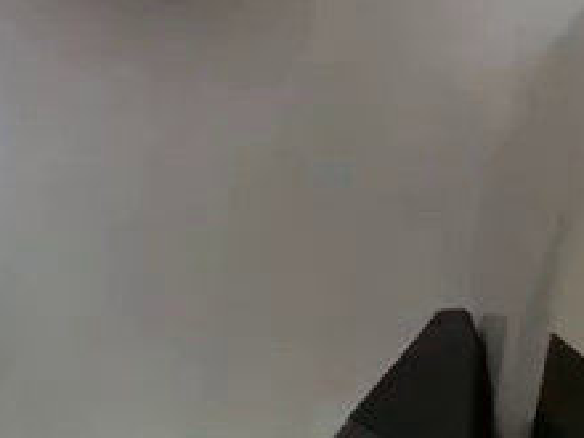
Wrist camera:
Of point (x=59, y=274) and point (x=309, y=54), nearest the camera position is point (x=59, y=274).
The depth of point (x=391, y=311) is 18.2cm.
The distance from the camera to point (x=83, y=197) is 16.0cm.
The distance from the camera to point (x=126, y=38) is 16.7cm.
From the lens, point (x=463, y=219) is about 19.2cm away.
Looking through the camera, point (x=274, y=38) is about 17.8cm away.
